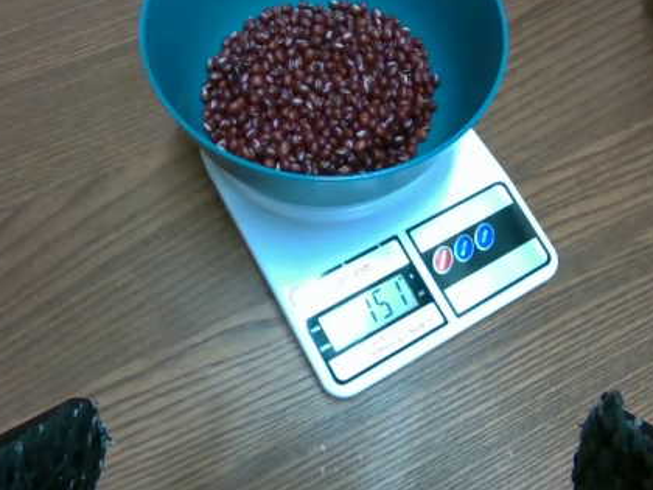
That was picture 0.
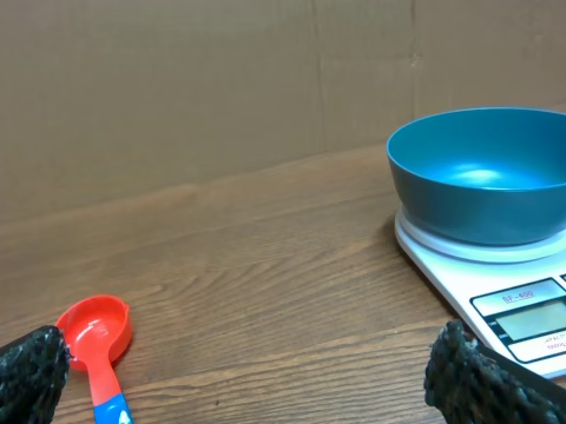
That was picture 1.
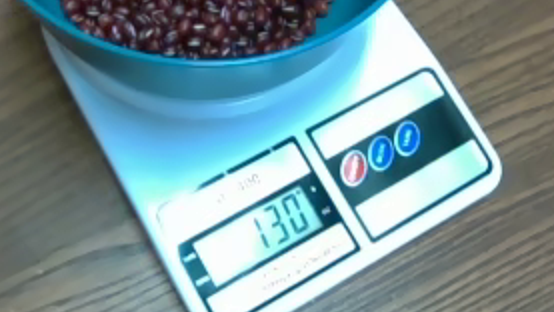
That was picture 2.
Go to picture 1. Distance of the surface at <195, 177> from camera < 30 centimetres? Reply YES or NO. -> NO
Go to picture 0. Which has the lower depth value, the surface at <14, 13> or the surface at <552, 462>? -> The surface at <552, 462>
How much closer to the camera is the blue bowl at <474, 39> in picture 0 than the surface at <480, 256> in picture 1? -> 6.0 centimetres
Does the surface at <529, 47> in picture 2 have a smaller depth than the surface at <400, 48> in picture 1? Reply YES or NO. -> YES
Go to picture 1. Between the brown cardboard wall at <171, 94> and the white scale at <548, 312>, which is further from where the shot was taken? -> The brown cardboard wall
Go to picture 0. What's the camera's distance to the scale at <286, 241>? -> 27.4 centimetres
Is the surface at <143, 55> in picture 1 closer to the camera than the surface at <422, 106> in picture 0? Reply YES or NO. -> NO
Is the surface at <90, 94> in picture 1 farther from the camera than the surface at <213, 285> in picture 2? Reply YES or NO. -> YES
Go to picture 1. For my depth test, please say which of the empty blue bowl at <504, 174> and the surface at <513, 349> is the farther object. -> The empty blue bowl at <504, 174>
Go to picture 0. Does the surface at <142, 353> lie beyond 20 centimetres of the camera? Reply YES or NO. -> YES
